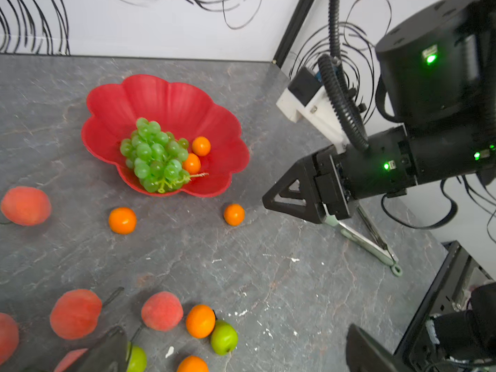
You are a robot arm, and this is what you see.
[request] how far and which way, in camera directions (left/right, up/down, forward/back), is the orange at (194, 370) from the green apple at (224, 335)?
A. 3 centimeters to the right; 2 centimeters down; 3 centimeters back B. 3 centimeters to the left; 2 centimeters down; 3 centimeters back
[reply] B
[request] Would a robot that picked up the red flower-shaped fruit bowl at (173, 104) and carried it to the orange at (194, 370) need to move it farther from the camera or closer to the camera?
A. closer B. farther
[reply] A
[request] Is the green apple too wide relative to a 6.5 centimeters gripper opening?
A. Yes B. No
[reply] B
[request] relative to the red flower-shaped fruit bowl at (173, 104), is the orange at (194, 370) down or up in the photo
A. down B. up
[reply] A
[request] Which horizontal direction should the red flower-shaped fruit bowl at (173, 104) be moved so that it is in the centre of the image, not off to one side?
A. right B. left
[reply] A
